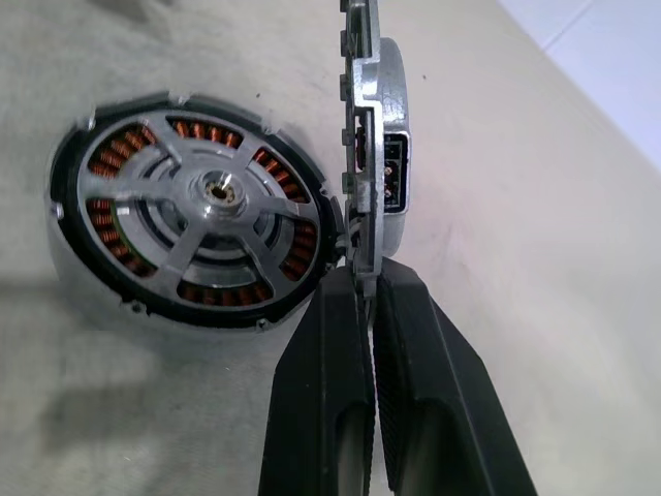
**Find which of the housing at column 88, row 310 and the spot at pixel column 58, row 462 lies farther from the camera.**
The housing at column 88, row 310

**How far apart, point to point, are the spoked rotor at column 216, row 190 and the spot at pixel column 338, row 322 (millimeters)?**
91 mm

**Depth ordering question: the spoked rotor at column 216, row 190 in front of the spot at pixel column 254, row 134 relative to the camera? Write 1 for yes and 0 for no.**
1

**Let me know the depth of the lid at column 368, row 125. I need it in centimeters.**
8.7 cm

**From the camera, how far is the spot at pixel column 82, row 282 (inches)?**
4.8 in

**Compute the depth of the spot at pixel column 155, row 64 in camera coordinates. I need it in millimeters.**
186 mm

